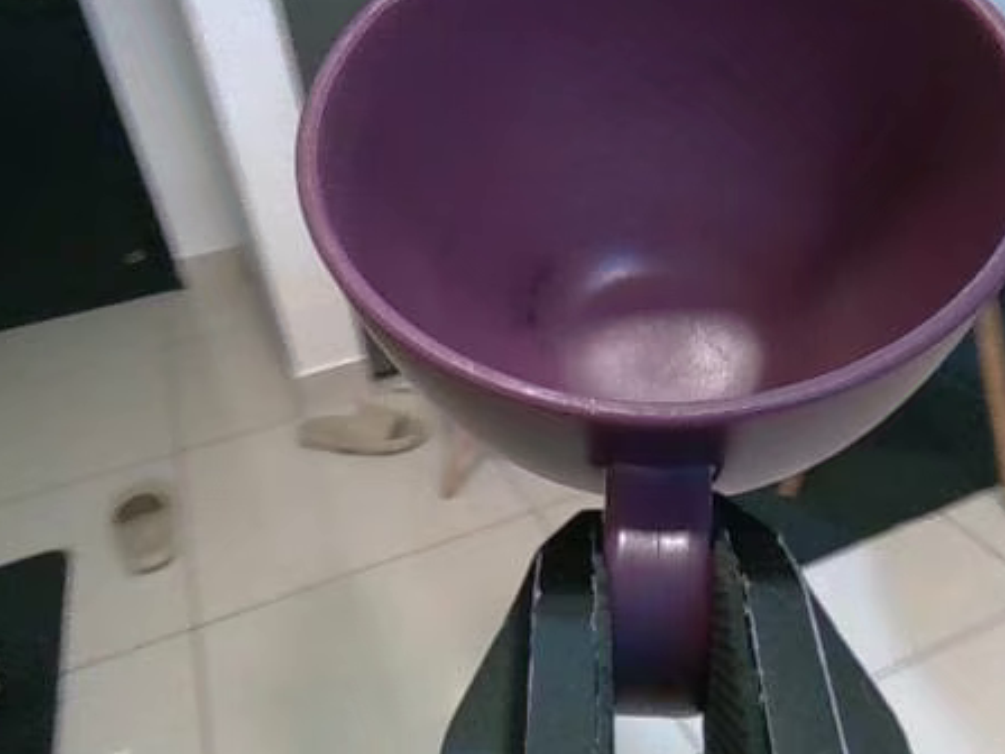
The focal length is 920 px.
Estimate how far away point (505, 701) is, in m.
0.077
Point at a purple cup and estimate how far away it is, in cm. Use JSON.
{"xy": [676, 173], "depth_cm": 15.2}
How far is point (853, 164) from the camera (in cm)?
13.3
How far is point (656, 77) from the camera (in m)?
0.138
